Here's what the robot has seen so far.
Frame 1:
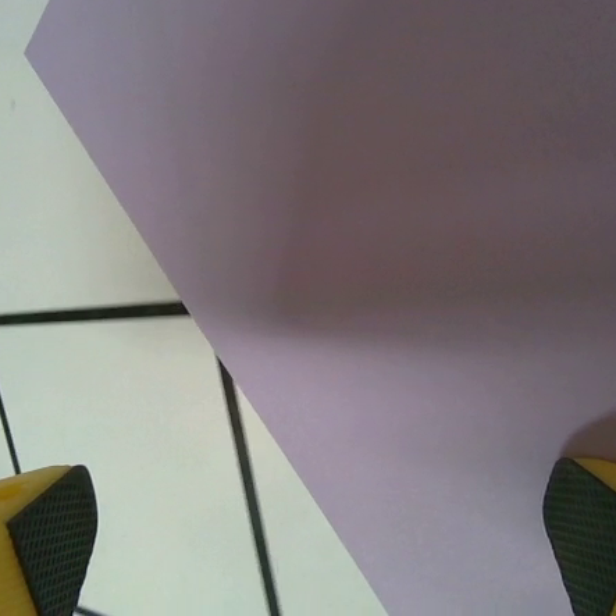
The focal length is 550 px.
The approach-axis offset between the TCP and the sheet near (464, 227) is 1.9 cm.
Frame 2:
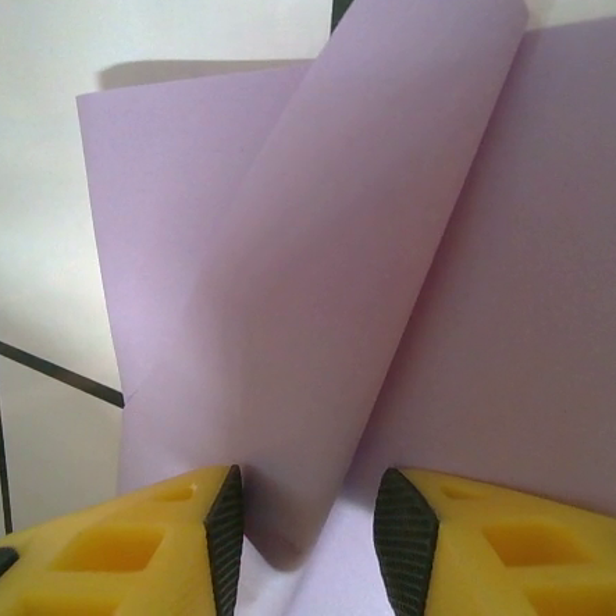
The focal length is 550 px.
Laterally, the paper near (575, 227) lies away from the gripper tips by 3.0 cm right.
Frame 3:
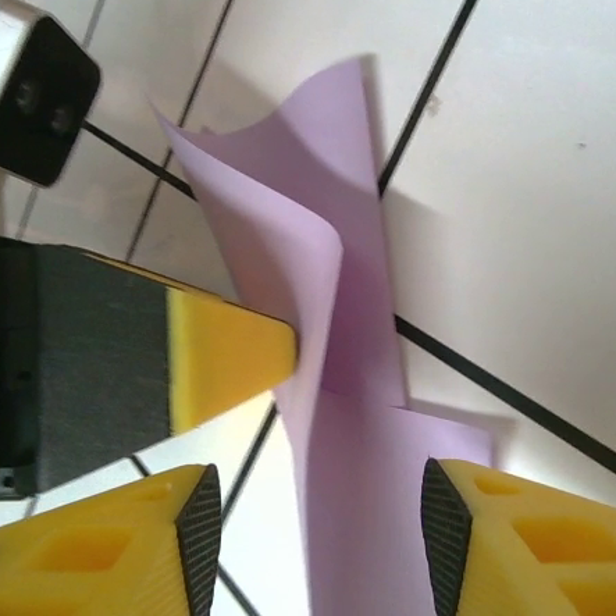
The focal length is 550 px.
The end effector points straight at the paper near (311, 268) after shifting 0.2 cm left and 0.4 cm up.
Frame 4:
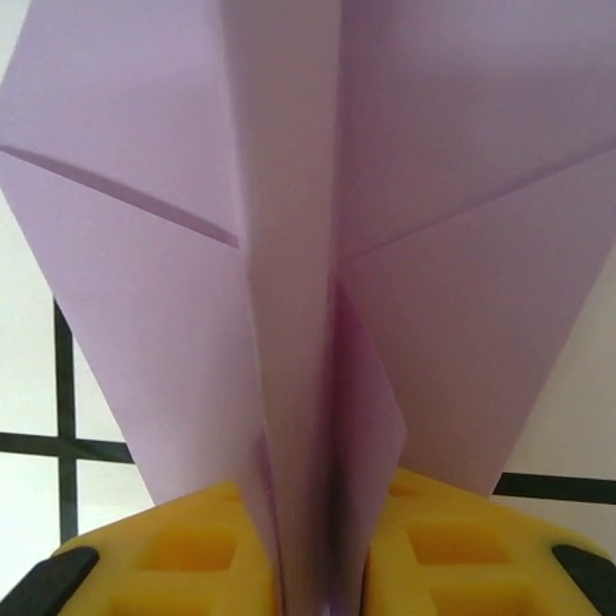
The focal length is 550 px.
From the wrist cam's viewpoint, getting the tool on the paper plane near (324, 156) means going up.
